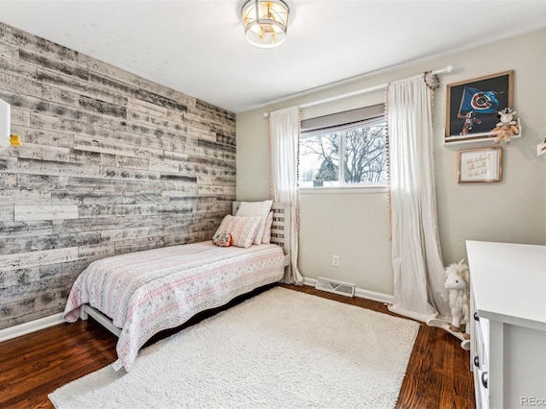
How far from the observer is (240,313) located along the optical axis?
7.99 ft

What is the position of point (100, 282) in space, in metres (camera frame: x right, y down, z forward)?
(-1.36, 0.62, 2.08)

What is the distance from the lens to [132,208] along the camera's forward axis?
2.76m

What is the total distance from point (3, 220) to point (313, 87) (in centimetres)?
311

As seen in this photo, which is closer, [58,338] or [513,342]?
[513,342]

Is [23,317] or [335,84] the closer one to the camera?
[23,317]

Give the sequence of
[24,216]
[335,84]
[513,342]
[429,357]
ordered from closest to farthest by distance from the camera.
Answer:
[513,342] < [429,357] < [24,216] < [335,84]

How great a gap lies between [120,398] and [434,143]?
116 inches

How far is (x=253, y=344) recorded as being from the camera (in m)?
1.93

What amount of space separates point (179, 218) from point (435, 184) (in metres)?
2.78

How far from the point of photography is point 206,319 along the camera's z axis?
7.70 ft

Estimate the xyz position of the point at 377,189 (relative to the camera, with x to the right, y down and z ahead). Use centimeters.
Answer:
(108, -16, 271)

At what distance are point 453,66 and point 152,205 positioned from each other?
3241 mm

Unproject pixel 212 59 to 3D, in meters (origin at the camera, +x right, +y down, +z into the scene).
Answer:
(-0.56, -1.36, 2.44)

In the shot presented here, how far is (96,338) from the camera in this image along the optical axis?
2067 mm

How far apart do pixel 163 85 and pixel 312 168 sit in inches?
78.9

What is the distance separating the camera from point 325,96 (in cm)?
306

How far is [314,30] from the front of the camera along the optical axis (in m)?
2.01

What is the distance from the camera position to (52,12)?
1.87 metres

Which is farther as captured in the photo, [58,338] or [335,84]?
[335,84]

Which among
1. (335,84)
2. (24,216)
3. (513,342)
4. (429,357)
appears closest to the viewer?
(513,342)

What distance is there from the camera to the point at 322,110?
3.10 metres

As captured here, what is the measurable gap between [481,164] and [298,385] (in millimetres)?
2201
